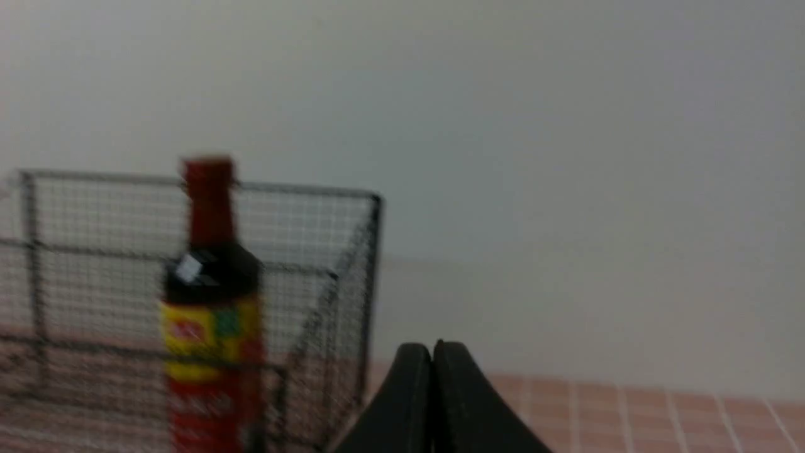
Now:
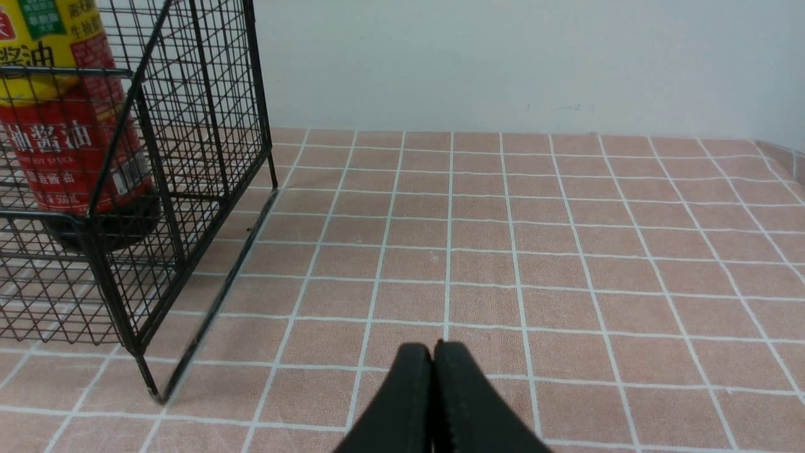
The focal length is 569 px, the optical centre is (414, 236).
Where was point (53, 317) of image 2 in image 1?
out of view
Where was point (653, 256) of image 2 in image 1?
out of view
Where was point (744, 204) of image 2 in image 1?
out of view
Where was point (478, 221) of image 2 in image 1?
out of view
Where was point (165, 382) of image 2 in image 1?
out of view
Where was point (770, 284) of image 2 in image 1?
out of view
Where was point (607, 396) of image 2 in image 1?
out of view
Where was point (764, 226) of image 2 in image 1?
out of view
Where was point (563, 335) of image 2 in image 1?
out of view
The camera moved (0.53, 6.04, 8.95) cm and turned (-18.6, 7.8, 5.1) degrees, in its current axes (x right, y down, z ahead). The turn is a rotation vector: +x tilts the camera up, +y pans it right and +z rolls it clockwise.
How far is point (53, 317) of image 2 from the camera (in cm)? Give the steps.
Same point in image 1: out of view, so can't triangulate
Depth by eye ≈ 37.3 cm
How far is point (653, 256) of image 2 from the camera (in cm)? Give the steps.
Same point in image 1: out of view, so can't triangulate
Depth by eye ≈ 42.6 cm
